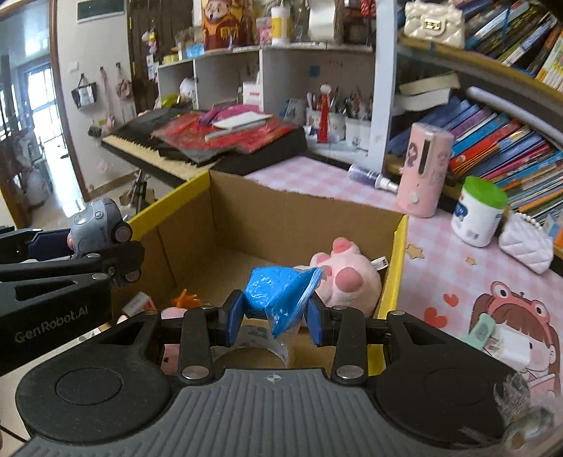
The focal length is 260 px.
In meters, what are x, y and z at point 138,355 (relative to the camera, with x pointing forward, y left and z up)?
(0.058, 0.036, -0.033)

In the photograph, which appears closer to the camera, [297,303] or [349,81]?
[297,303]

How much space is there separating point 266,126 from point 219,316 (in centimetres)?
63.7

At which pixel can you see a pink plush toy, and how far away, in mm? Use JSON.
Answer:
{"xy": [347, 278], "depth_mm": 218}

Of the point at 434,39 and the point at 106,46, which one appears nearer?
the point at 434,39

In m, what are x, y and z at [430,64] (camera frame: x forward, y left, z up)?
(0.429, -0.365, 0.390)

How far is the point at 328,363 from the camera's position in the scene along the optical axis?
0.759 ft

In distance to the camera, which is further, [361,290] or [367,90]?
[367,90]

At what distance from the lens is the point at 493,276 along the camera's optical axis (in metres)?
0.31

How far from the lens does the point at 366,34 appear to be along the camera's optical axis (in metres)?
0.48

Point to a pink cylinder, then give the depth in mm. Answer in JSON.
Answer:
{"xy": [424, 169], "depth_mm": 388}

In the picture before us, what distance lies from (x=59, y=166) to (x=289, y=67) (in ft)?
9.02

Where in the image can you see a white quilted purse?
(526, 244)

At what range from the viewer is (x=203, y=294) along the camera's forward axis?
309 mm

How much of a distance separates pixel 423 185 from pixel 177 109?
105.8 cm

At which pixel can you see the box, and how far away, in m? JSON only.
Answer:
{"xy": [282, 218], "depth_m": 0.302}

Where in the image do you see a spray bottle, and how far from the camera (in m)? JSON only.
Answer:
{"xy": [373, 178], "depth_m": 0.516}

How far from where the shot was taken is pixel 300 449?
0.112 ft

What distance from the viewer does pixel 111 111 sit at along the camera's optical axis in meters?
1.92

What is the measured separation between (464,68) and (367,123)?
0.34 meters

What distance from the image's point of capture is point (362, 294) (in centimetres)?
21.7

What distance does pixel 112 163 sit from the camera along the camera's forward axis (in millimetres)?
2156

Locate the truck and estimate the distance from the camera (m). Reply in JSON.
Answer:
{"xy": [97, 225], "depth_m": 0.130}
